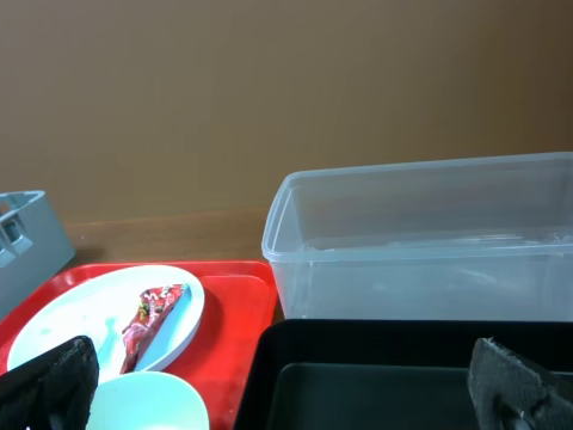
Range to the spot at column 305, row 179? Somewhere near 0.437 m.
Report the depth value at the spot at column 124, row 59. Somewhere near 0.555 m.
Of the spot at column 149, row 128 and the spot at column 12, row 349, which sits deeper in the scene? The spot at column 149, row 128 sits farther back.
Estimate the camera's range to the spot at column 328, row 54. It's roughly 0.532 m from the lens.
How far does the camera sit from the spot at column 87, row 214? The camera is 0.674 m from the spot at column 87, row 214.
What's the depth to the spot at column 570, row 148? 0.561 m or so.
